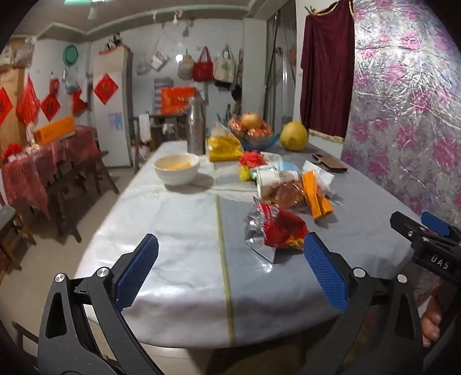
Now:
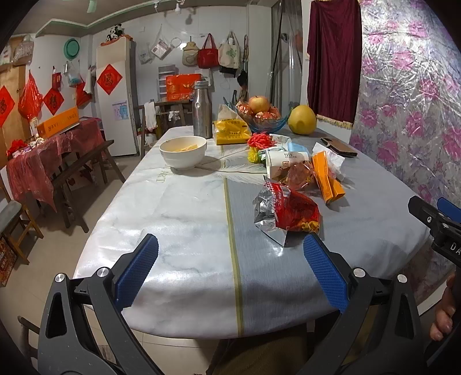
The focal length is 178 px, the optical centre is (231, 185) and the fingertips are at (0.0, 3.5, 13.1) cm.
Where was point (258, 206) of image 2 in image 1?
[248, 225]
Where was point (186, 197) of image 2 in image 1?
[179, 214]
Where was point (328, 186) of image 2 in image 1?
[316, 204]
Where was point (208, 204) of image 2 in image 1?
[201, 221]
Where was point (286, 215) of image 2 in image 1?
[275, 234]
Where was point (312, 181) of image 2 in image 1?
[301, 199]
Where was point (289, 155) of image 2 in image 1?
[279, 174]
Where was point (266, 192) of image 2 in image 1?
[255, 212]
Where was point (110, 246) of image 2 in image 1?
[107, 260]
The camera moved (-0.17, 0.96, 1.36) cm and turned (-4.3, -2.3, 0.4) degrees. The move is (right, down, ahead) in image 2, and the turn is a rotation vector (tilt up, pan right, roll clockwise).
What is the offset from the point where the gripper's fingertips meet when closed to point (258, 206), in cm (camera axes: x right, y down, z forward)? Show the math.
Same point in image 1: (248, 225)
Lens distortion: small
With the camera's turn undone = (248, 225) rotated by (4.3, 2.3, -0.4) degrees = (255, 211)
Shift in y = 211 - 206 = 5 px, too small to triangulate
Depth by eye ≈ 24.9 cm
Right of the camera = (x - centre x) · depth / focal length = (258 - 231) · 24.9 / 178 = 3.8 cm
Down from the camera = (y - centre y) · depth / focal length = (206 - 185) · 24.9 / 178 = 2.9 cm
From the fingertips = (right, down, depth) - fingertips = (3.8, 2.9, 24.9) - (0.0, 3.5, 13.1) = (3.8, -0.6, 11.8) cm
Between the fingers? no
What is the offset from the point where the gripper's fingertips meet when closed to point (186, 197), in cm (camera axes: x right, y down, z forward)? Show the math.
Same point in image 1: (179, 214)
Lens distortion: small
With the camera's turn undone = (179, 214) rotated by (4.3, 2.3, -0.4) degrees = (187, 201)
Shift in y = 201 - 197 = 4 px, too small to triangulate
Depth by eye ≈ 31.8 cm
Right of the camera ≈ -8.2 cm
Down from the camera ≈ 2.2 cm
From the fingertips = (right, down, depth) - fingertips = (-8.2, 2.2, 31.8) - (0.0, 3.5, 13.1) = (-8.2, -1.3, 18.7) cm
Between the fingers? no
